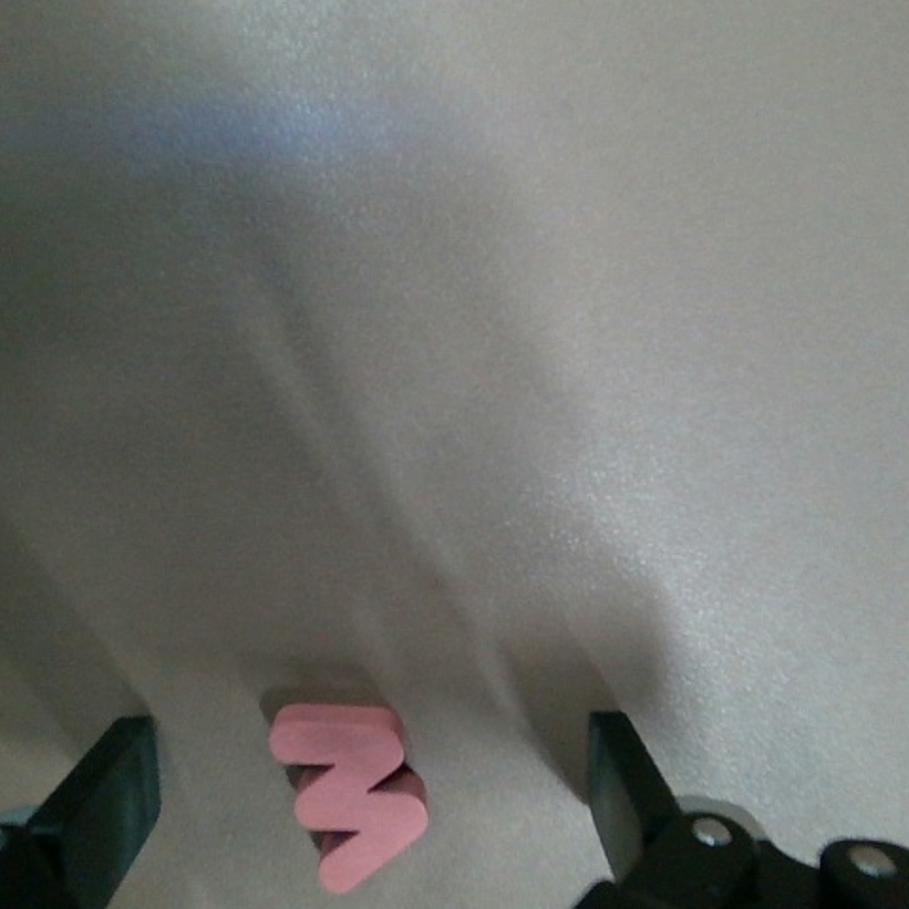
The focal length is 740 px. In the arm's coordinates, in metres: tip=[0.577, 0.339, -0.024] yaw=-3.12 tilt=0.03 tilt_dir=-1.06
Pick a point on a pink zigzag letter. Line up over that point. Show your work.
Pink zigzag letter: pixel (370, 809)
Spot straight below the gripper: (374, 724)
Offset right in the image ≈ 0.001 m
Offset up in the image ≈ -0.003 m
Image right, in the arm's axes = (cos(yaw), sin(yaw)) = (cos(-3.12), sin(-3.12)) = (-1.000, -0.022)
Image up, in the arm's axes = (-sin(yaw), cos(yaw)) = (0.022, -1.000)
Move = offset right * image right + offset up * image up = 0.001 * (-1.000, -0.022) + (-0.003) * (0.022, -1.000) = (-0.001, 0.003) m
Target = tip + move = (0.577, 0.339) + (-0.001, 0.003) = (0.576, 0.342) m
Length of the move = sqrt((-0.001)^2 + 0.003^2) = 0.003 m
Lined up before the move (within 0.02 m)? 0.003 < 0.02, so yes
